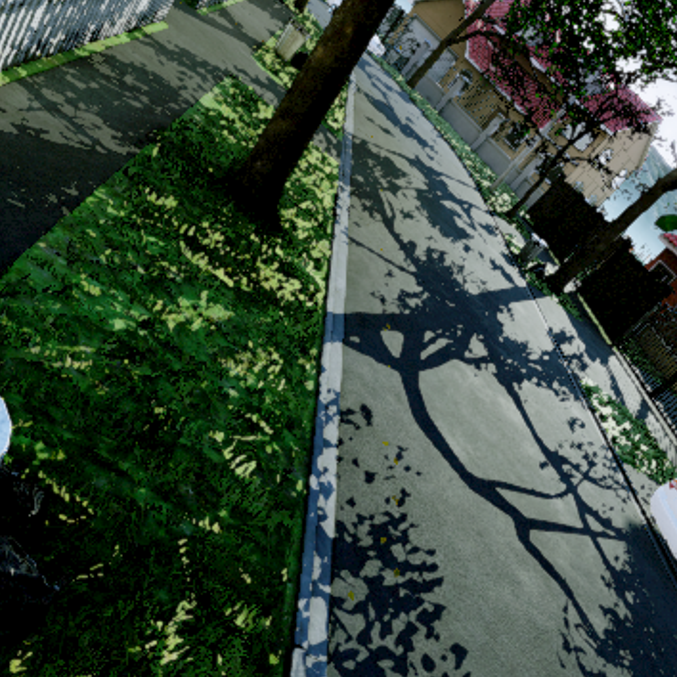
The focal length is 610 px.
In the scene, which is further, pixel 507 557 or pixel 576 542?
pixel 576 542

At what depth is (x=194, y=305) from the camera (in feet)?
19.8

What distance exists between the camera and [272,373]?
20.1 ft

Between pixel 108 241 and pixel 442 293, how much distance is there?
7428 mm

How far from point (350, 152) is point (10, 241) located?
1177 centimetres

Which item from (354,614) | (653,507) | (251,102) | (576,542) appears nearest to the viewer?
(354,614)

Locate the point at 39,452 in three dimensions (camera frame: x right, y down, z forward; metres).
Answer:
(-1.77, 0.70, 3.83)

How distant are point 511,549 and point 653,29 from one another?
12118mm

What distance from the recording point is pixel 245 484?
4.77 meters

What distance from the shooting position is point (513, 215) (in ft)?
85.5

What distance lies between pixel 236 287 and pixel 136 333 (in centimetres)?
175

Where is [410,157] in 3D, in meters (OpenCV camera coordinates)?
(2.50, -5.92, 20.93)

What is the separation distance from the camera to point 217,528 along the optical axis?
424cm

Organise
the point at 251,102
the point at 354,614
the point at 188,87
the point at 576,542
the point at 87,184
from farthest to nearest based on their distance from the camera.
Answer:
1. the point at 251,102
2. the point at 188,87
3. the point at 576,542
4. the point at 87,184
5. the point at 354,614

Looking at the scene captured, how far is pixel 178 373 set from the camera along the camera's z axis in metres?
5.19

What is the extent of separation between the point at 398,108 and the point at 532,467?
23.2 meters

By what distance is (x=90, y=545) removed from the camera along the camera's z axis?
3.53m

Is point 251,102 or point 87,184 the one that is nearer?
point 87,184

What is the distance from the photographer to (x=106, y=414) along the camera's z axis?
4377mm

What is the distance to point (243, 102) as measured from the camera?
11.9 meters

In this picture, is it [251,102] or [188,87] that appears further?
[251,102]

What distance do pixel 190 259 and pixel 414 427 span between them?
3126 millimetres

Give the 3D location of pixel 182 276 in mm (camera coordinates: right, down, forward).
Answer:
(-1499, -577, 6310)
